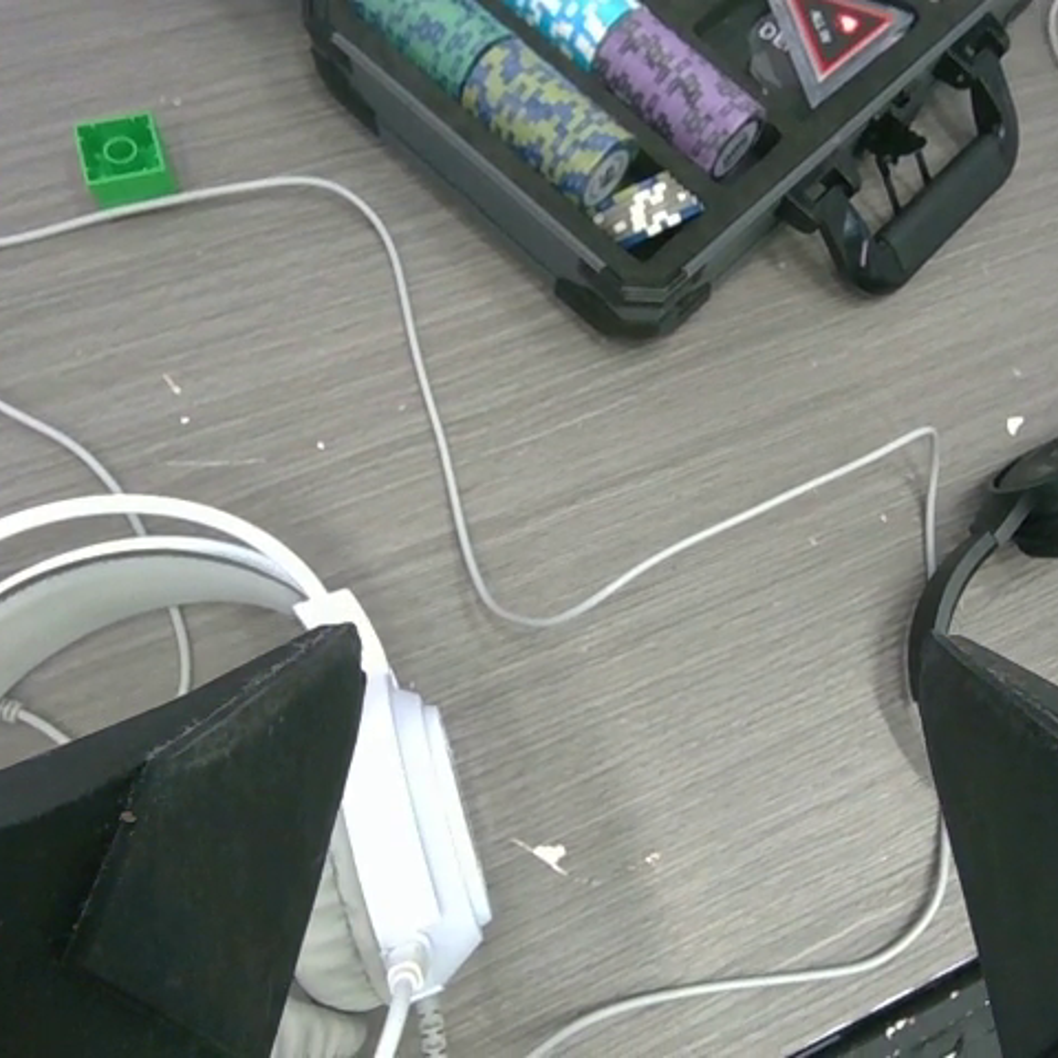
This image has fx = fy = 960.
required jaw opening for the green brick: 3.4 centimetres
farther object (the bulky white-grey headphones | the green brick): The green brick
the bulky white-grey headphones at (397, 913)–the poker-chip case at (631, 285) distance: 24.2 centimetres
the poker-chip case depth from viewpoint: 37.7 centimetres
